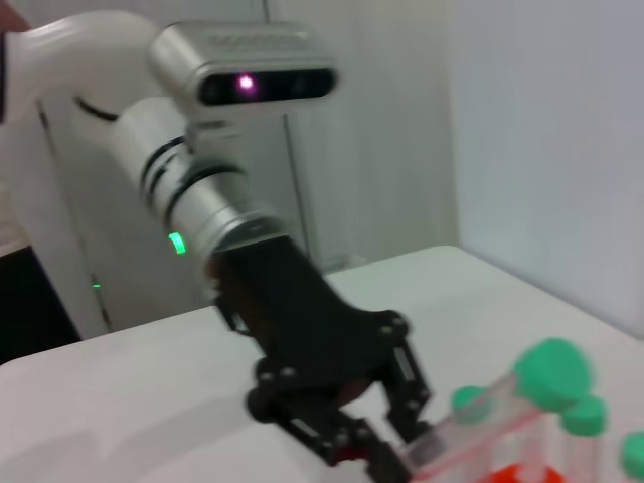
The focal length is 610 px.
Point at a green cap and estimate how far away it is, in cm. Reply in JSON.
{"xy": [582, 420], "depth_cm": 27.2}
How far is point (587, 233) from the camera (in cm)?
60.5
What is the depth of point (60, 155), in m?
2.02
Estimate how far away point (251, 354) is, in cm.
66.4
